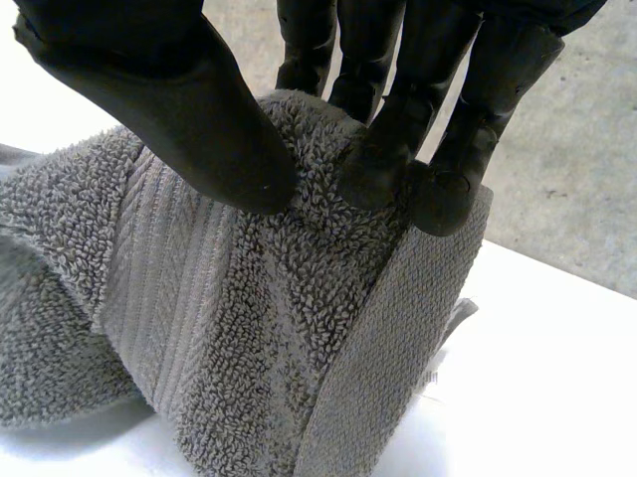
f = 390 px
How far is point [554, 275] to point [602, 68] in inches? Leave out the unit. 11.6
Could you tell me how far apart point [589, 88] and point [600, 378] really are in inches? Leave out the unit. 15.9
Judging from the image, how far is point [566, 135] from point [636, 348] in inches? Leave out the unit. 12.0
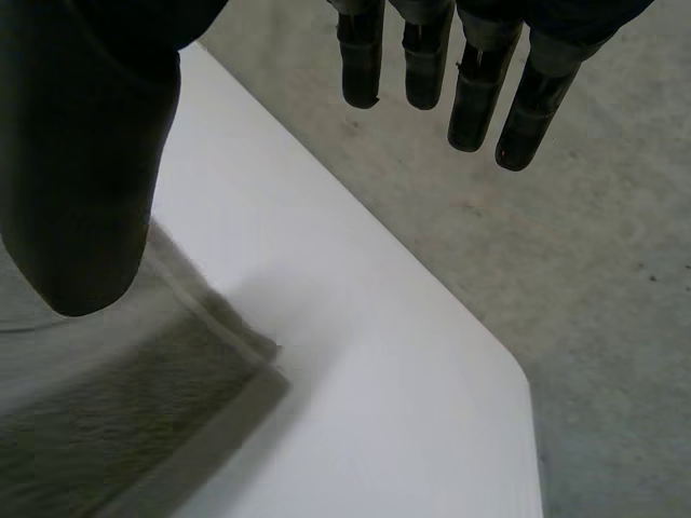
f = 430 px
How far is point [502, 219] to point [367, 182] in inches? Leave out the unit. 7.8
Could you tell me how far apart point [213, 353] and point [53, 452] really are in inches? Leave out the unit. 4.0
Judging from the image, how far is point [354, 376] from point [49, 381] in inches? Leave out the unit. 8.3
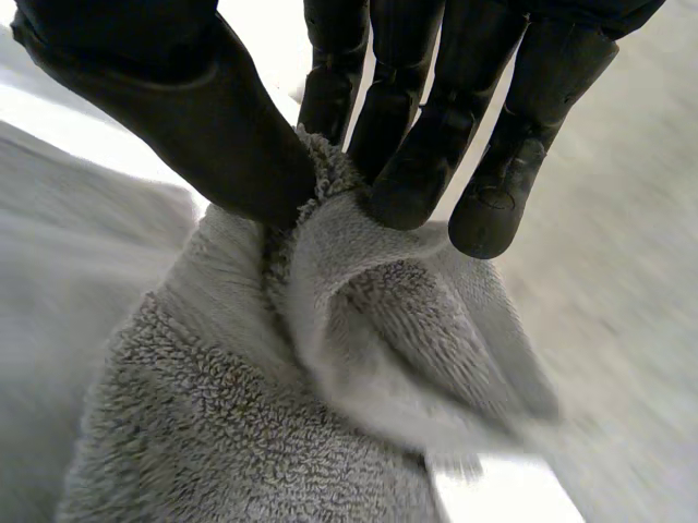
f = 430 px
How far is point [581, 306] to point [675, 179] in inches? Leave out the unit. 7.4
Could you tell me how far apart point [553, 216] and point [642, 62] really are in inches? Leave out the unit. 8.7
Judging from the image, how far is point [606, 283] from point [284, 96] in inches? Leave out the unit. 26.1
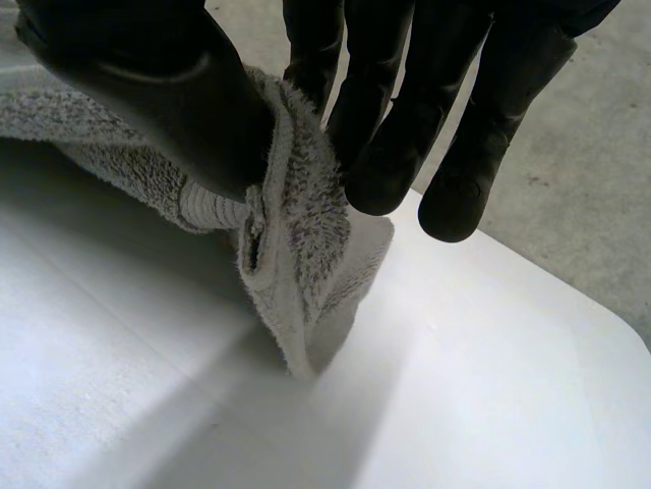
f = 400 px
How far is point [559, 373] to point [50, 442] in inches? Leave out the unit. 15.0
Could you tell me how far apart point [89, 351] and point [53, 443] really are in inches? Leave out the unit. 1.7
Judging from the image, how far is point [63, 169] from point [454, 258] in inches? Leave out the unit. 16.3
